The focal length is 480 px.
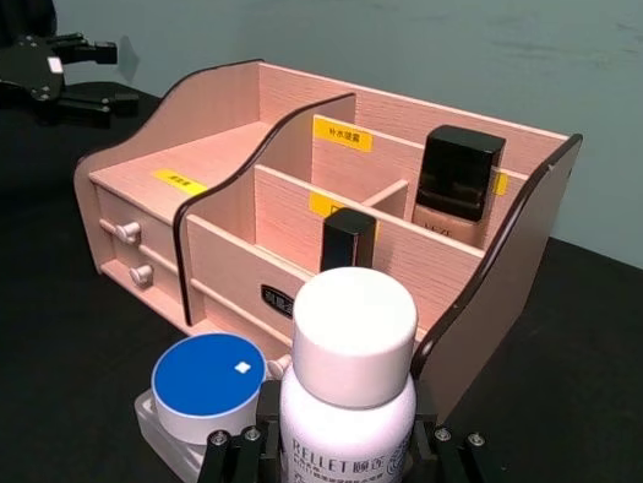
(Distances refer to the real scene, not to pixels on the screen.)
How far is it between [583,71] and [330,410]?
0.40 m

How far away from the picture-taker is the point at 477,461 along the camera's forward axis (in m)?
0.13

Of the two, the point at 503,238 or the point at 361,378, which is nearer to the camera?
the point at 361,378

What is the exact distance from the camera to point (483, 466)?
12.8 cm

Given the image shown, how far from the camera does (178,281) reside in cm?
32.7

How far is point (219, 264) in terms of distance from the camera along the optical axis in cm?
28.0

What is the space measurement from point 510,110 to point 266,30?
32.1cm

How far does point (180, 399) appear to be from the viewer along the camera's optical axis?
0.705 feet

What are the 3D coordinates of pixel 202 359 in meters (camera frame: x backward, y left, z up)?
(-0.236, 0.058, -0.058)

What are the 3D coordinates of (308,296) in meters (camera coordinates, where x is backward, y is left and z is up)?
(-0.131, 0.004, -0.015)

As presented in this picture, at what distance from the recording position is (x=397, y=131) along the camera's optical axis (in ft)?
1.20

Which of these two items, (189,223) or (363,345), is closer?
(363,345)

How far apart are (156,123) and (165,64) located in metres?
0.45

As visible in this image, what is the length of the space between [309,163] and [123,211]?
5.35 inches

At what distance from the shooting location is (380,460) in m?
0.13

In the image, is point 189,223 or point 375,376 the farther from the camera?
point 189,223

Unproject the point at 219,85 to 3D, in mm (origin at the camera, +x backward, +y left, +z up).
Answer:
(-405, 85, 131)

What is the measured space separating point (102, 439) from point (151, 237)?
12.8 centimetres

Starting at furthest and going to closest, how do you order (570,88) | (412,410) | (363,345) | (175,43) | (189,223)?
(175,43) → (570,88) → (189,223) → (412,410) → (363,345)

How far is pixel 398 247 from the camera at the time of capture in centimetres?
26.2

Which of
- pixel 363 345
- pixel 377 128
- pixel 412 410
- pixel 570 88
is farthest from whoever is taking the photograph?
pixel 570 88

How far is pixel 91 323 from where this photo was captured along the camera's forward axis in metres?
0.33

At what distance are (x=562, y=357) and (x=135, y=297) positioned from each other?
305mm
